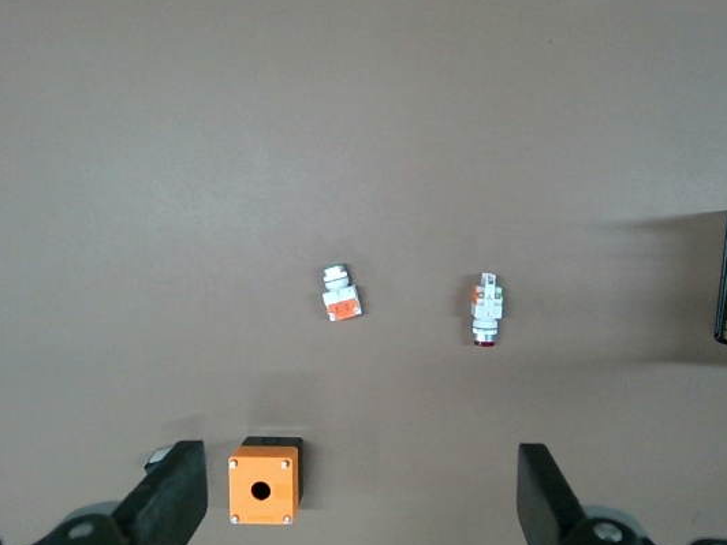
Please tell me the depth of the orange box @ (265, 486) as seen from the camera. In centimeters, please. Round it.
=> 60 centimeters.
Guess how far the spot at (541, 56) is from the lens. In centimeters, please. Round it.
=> 60 centimeters.
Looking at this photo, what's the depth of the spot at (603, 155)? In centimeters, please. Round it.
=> 60 centimeters.
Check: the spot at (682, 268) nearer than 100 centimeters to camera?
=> Yes.
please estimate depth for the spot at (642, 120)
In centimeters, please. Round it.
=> 60 centimeters.
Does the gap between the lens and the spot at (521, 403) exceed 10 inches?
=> Yes.
